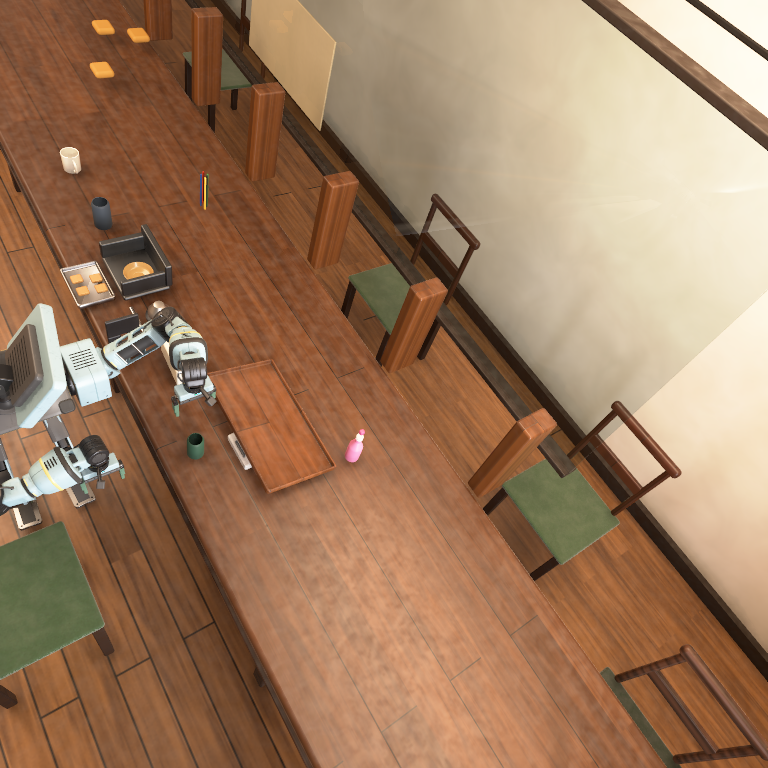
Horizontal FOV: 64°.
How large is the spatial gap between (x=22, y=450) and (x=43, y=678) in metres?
1.03

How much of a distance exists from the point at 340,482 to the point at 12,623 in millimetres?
1203

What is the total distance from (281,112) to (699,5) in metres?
1.82

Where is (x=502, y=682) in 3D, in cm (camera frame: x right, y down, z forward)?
(39.9, 100.4, 207.5)

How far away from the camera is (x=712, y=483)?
3154 millimetres

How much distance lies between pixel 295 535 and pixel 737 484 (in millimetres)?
2227

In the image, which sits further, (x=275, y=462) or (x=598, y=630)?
(x=598, y=630)

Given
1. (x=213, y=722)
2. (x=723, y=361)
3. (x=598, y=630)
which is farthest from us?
(x=598, y=630)

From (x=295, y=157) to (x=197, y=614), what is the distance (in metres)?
3.31

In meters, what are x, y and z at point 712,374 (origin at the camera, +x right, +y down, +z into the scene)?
(1.571, -0.045, 2.950)

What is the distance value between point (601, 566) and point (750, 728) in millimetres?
1295

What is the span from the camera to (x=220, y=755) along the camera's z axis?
7.888 feet

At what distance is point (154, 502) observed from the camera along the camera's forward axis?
289.7 centimetres

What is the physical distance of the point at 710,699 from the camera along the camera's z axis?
9.902 feet

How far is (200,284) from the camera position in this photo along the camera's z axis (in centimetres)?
272.0

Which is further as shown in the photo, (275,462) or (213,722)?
(213,722)

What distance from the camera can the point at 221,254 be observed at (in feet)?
9.35

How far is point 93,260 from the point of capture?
265.1 centimetres

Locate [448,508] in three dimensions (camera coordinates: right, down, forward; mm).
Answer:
(251, 484, 2395)

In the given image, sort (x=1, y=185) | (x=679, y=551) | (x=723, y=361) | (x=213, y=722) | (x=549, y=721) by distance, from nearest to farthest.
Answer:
(x=549, y=721) → (x=213, y=722) → (x=723, y=361) → (x=679, y=551) → (x=1, y=185)

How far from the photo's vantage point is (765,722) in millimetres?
3021

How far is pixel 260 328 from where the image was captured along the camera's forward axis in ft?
8.74
